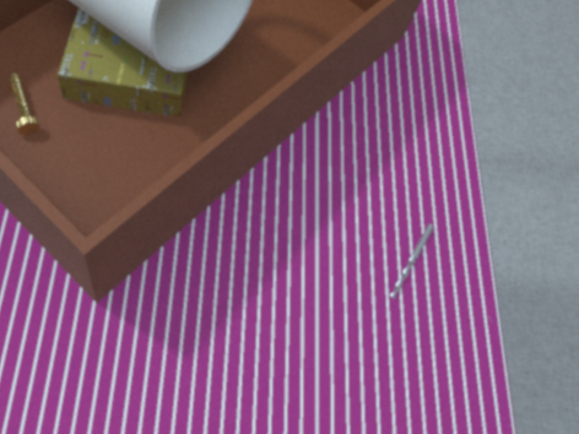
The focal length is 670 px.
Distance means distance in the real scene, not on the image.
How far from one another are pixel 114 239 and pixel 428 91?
0.267 metres

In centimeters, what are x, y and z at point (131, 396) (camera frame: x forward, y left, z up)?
(36.6, 8.5, -9.7)

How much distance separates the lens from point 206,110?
0.449 metres

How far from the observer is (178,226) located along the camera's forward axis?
0.402 metres

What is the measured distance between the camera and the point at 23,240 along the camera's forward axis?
39.2 centimetres

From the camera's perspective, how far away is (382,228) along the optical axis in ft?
1.433

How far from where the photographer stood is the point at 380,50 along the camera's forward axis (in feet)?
1.592

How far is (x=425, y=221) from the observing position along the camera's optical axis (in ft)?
1.459

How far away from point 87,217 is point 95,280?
0.201ft

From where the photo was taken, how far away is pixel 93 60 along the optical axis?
0.418 meters

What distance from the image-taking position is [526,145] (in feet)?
4.866

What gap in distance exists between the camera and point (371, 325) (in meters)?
0.408

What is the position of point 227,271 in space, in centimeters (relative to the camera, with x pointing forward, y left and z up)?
(40.6, 3.7, -3.3)

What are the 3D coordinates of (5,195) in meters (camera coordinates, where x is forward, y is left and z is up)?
(0.370, 0.160, 0.012)
